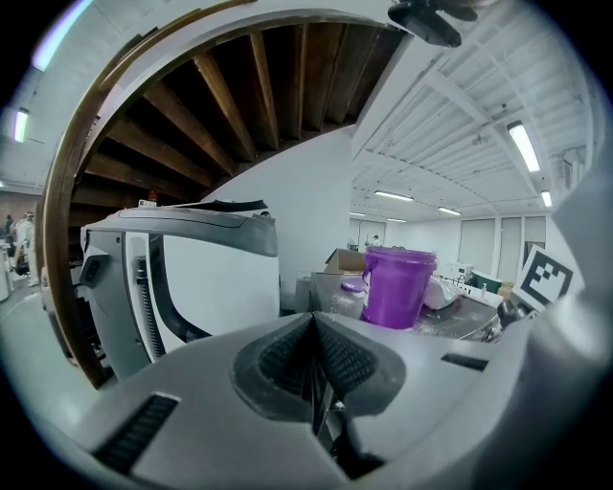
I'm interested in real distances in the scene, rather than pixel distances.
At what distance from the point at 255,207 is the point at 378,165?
111.28 inches

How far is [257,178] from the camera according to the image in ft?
4.639

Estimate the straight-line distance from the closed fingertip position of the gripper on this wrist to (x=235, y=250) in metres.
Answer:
0.246

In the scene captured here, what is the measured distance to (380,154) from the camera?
219.6 centimetres

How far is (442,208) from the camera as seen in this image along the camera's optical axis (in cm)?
368.9

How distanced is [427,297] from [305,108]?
1654mm

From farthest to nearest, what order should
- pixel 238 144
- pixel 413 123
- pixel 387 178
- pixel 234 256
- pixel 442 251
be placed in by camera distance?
1. pixel 442 251
2. pixel 387 178
3. pixel 413 123
4. pixel 238 144
5. pixel 234 256

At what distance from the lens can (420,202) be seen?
150.59 inches

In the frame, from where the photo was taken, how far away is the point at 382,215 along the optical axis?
15.700 ft

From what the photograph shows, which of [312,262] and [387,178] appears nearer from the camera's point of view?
[312,262]

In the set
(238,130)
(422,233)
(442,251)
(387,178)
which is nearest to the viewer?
(238,130)

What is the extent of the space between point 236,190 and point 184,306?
4.757 feet

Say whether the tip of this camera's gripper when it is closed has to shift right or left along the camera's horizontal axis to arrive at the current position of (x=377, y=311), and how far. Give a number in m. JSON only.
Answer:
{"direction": "right", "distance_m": 0.136}

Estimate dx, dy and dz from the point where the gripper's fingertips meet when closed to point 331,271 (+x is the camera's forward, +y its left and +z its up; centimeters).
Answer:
(97.4, -16.1, -16.3)

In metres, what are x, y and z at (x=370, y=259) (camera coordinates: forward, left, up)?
(0.292, -0.128, -0.036)

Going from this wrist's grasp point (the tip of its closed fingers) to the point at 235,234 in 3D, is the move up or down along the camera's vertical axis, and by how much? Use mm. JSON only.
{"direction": "up", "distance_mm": 72}

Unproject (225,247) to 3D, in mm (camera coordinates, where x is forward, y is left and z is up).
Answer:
(276, 175, -9)

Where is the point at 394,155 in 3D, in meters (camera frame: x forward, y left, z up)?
(2.136, -1.504, 1.567)

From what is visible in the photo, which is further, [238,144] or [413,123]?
[413,123]

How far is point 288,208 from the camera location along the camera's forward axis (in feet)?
4.967

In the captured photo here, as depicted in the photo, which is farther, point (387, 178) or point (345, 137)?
point (387, 178)

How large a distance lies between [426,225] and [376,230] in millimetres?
1945

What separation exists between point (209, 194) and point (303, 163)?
3.578 feet

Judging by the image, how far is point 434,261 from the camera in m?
0.234

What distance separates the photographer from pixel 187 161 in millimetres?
882

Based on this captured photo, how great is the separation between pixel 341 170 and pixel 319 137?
47.2 centimetres

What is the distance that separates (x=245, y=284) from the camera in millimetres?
307
